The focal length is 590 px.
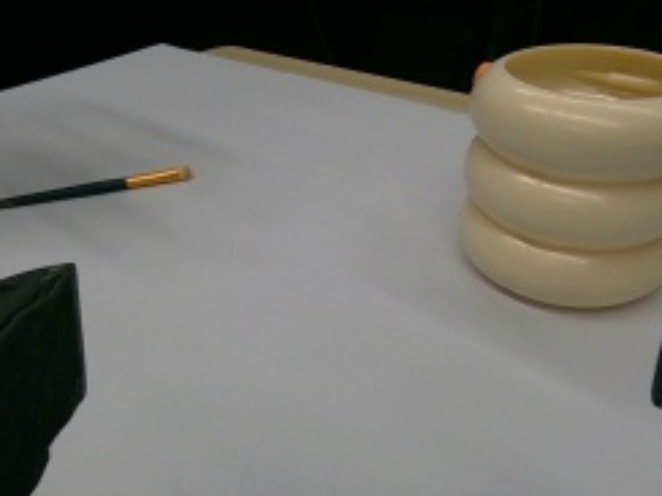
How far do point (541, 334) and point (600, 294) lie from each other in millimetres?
31

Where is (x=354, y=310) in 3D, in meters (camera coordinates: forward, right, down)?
(0.280, 0.011, 0.029)

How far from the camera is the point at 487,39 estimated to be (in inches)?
67.28

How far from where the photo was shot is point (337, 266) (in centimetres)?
31.0

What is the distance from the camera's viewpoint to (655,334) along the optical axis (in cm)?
26.0

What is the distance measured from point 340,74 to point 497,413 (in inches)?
19.55

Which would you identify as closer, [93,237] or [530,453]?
[530,453]

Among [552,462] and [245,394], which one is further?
[245,394]

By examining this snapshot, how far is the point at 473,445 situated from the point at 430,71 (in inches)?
54.37

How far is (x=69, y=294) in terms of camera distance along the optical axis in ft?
0.260

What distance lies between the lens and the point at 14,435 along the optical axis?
0.222 ft

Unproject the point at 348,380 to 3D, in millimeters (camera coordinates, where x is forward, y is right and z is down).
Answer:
(243, 7, 55)

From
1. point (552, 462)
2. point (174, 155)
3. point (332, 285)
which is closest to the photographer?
point (552, 462)

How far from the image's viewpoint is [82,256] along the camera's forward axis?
12.81 inches

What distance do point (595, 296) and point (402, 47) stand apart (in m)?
1.337

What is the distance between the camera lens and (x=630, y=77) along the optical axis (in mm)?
292

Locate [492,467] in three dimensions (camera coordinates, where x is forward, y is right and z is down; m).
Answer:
(0.207, 0.056, 0.076)

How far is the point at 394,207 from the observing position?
36.0 centimetres

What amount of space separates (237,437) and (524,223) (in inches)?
5.84

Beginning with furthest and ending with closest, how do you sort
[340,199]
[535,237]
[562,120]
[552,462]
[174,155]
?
[174,155], [340,199], [535,237], [562,120], [552,462]

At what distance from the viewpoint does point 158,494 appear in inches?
7.92

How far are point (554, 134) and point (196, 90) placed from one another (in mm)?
400

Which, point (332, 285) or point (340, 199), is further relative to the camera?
point (340, 199)
